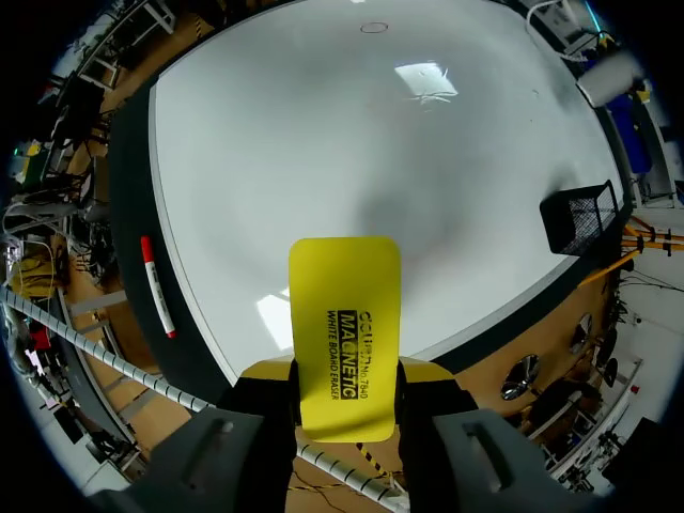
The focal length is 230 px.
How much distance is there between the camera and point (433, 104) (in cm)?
19.7

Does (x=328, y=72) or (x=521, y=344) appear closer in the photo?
(x=328, y=72)

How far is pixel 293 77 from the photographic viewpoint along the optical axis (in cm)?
19.6

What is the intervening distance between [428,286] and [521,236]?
0.14 meters

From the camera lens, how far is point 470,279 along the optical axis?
0.712 ft

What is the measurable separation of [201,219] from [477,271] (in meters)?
0.31

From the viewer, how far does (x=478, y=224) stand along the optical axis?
8.30 inches

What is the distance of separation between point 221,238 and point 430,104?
0.28 meters

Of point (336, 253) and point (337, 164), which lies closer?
point (336, 253)

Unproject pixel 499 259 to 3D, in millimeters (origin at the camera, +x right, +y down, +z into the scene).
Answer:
(173, -3, 214)

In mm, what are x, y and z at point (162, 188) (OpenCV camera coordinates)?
(-242, -96, 210)

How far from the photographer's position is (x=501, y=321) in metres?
0.22

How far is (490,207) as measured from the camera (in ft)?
0.68

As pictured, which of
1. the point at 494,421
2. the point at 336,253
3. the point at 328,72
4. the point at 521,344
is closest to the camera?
the point at 494,421

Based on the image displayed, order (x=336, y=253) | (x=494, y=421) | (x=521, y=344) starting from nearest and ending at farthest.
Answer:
(x=494, y=421)
(x=336, y=253)
(x=521, y=344)

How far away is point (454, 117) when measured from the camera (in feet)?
0.65

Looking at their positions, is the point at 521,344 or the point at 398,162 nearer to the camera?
the point at 398,162

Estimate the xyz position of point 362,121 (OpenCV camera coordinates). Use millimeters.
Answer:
(16, -146, 202)

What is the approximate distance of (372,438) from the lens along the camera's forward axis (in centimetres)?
8.5

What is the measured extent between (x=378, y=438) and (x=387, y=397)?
0.088ft

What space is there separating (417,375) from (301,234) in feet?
0.56

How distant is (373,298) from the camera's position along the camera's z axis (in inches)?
3.55

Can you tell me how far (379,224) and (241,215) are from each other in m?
0.14
